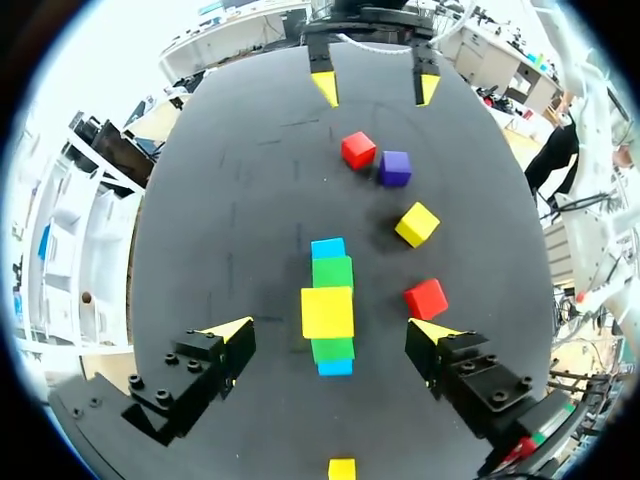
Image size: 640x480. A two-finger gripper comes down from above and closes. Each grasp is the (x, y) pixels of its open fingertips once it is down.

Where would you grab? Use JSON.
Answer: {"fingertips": [[406, 205], [428, 250]]}

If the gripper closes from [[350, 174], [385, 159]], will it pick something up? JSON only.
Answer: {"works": false, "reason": "blocked"}

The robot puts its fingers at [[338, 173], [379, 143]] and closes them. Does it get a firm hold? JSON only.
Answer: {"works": true}

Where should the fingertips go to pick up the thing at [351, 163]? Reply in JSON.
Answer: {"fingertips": [[334, 171], [378, 142]]}

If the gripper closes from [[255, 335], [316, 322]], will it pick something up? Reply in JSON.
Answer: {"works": false, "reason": "finger_hits_object"}

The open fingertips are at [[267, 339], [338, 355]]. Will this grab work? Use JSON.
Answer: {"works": false, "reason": "slips"}

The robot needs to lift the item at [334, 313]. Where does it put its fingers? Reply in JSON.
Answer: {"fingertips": [[294, 311], [364, 310]]}

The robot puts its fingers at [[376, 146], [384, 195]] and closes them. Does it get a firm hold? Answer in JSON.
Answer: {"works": false, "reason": "blocked"}

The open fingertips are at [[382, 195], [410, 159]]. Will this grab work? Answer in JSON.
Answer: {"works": true}

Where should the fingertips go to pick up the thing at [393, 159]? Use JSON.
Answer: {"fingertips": [[372, 172], [413, 174]]}

